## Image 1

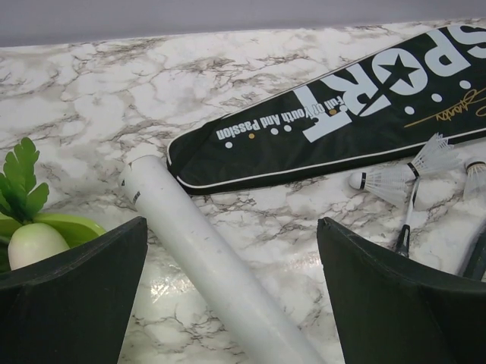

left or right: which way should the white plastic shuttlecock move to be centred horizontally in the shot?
left
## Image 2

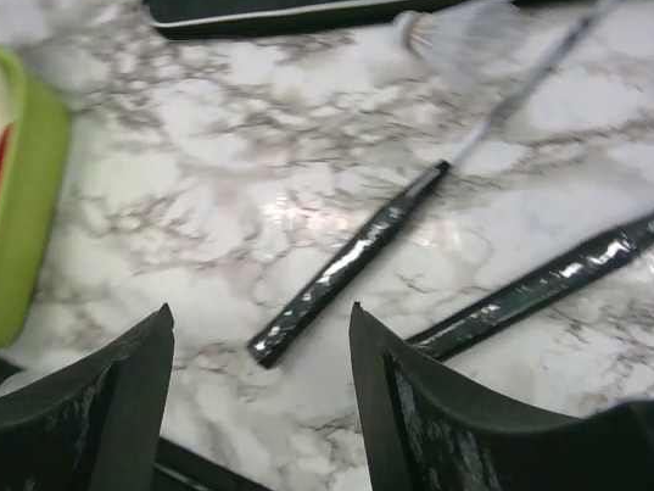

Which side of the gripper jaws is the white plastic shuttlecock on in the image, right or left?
right
